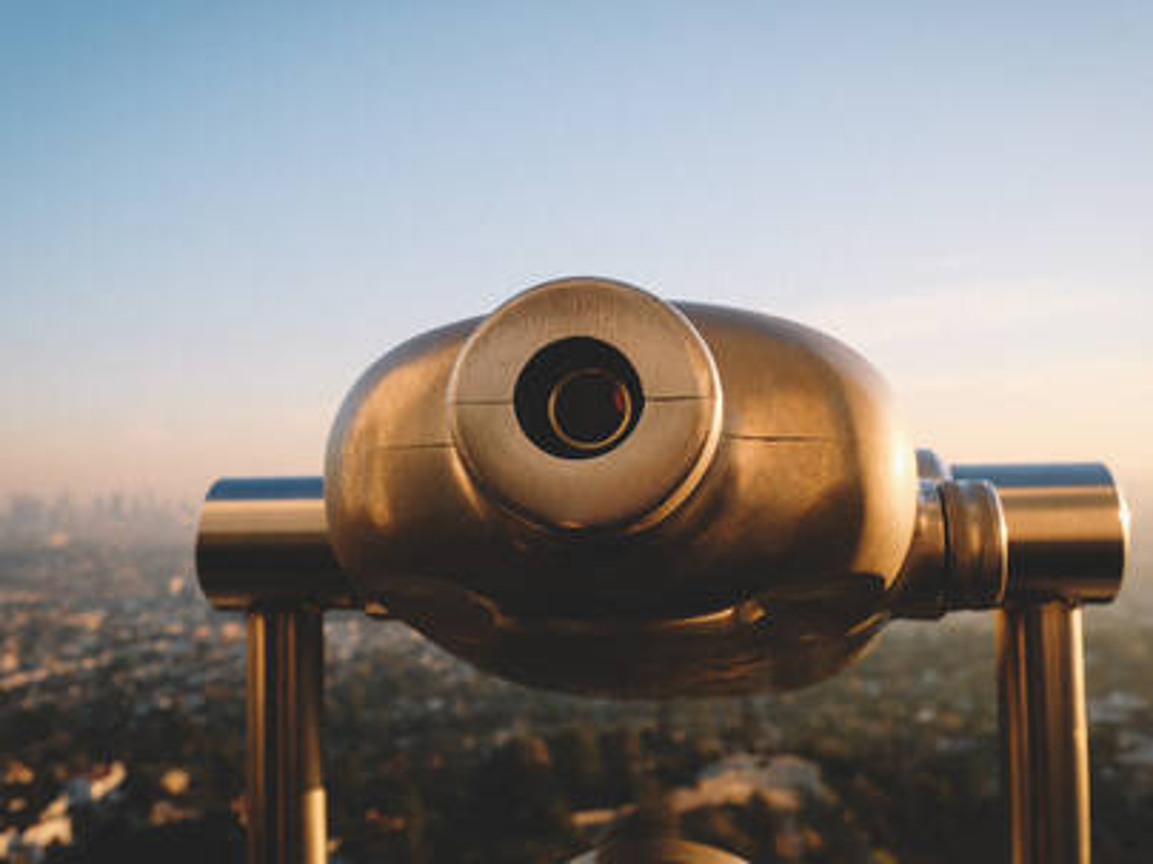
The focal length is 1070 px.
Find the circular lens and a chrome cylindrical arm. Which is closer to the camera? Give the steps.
Circular lens: at (577, 397), depth ≈ 39.7 cm
Chrome cylindrical arm: at (1060, 528), depth ≈ 64.2 cm
Depths: 39.7 < 64.2
Closer to the camera: circular lens
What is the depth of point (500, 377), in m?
0.379
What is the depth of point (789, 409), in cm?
42.0
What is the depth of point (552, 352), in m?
0.386
